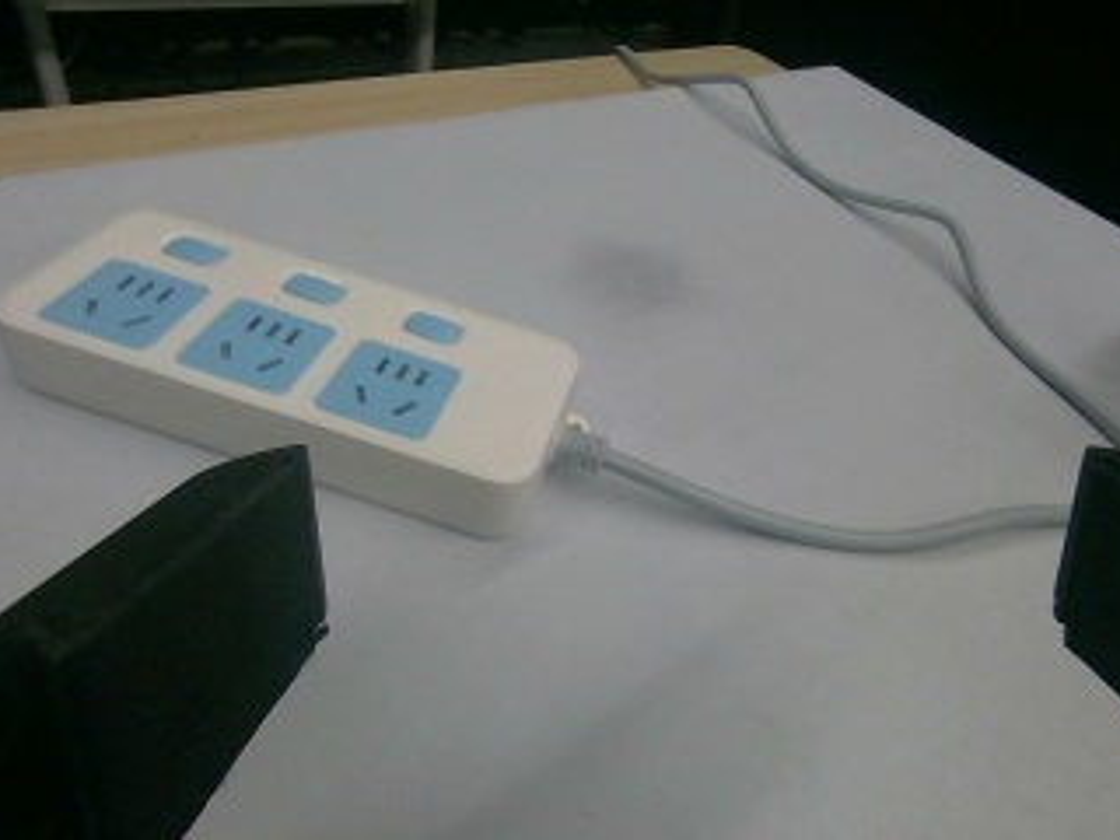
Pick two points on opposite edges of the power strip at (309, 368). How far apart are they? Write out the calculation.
Physical size ≈ 16.6 cm
Edges: (29, 277), (552, 448)
Size in pixels = sqrt((552 - 29)^2 + (448 - 277)^2) = 550 px
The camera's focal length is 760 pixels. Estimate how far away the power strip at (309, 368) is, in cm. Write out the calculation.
Distance = focal length * physical size / size in pixels = 760 * 16.6 / 550 = 22.9 cm
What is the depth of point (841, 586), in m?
0.25
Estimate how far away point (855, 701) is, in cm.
22.4
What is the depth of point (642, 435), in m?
0.28
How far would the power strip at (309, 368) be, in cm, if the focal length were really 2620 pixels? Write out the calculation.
Distance = focal length * physical size / size in pixels = 2620 * 16.6 / 550 = 79.1 cm
